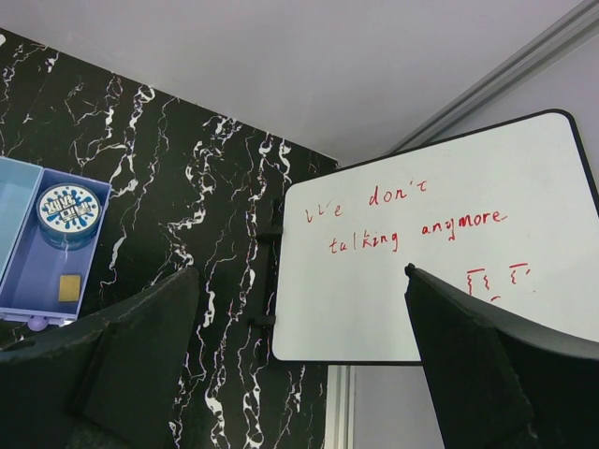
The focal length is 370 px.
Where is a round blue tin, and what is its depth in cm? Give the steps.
Pixel: (69, 210)
Endpoints: (68, 183), (68, 249)
Size in the image = 249 - 183 = 66 px
True size ≈ 8.2 cm
Depth = focal length × true size / size in the image = 370 × 8.2 / 66 = 46.0 cm
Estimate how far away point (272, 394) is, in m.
0.54
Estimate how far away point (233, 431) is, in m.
0.49
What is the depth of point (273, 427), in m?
0.52
